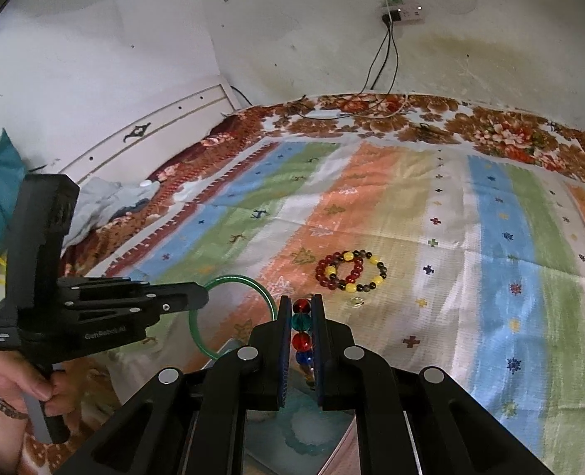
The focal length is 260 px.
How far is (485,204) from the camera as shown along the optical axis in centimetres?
39.6

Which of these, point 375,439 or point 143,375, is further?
point 143,375

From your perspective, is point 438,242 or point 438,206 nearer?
point 438,242

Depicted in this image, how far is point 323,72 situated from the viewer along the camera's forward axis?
986 mm

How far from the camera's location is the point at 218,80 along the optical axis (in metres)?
1.175

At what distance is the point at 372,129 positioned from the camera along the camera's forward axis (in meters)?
0.798

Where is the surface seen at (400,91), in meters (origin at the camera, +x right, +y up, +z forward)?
(0.445, 0.619, 0.877)

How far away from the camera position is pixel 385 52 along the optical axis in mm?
792

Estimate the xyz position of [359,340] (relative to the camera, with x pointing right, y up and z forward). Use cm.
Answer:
(7.6, -11.9, 27.2)

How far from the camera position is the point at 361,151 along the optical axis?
2.201 ft

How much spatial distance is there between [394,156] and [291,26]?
849 mm

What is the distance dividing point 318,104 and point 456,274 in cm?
98.2

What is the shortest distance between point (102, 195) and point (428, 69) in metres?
1.307

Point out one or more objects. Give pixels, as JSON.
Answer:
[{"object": "light bead bracelet", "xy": [306, 434]}, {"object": "bangle", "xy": [239, 282]}, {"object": "multicolored bead bracelet", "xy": [301, 320]}]

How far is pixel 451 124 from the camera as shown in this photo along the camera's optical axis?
2.284ft

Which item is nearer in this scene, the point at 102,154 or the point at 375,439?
the point at 375,439

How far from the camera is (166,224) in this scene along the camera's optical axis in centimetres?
59.4

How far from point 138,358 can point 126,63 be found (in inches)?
46.11
